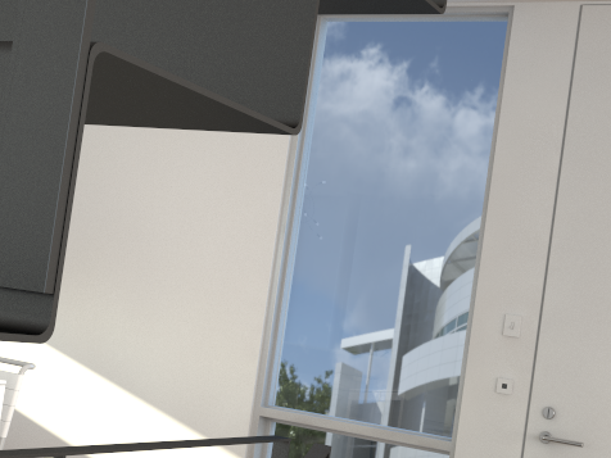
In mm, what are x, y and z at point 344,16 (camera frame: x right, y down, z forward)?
(146, -794, 4288)

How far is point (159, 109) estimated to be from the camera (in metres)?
0.81

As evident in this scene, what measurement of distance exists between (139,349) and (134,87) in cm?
379

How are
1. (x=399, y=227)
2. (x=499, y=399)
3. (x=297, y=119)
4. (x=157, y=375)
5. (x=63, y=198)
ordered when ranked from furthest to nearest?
(x=157, y=375) > (x=399, y=227) > (x=499, y=399) > (x=297, y=119) > (x=63, y=198)

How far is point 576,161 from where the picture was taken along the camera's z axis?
12.3ft

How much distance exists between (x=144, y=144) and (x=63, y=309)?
759 millimetres

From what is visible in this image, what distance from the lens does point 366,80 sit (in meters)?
4.23

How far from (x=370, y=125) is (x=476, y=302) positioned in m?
0.80

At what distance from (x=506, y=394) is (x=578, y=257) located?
0.51 meters

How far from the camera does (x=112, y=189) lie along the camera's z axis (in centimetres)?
462

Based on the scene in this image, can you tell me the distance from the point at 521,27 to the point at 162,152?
149 centimetres

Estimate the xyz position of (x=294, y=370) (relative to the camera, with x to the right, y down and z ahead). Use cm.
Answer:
(-4, 52, 421)

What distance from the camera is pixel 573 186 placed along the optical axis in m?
3.75

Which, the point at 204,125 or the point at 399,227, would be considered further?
the point at 399,227

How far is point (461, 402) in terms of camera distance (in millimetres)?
3842

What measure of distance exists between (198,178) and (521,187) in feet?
4.23

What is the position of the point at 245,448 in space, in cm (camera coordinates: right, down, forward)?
(-22, 81, 418)

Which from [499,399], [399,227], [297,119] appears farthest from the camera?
[399,227]

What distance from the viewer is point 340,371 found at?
4.12 m

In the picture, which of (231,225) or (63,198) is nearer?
(63,198)

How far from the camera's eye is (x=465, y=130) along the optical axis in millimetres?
4024

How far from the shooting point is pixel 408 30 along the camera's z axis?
418 centimetres

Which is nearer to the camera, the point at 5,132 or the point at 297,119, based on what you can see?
the point at 5,132
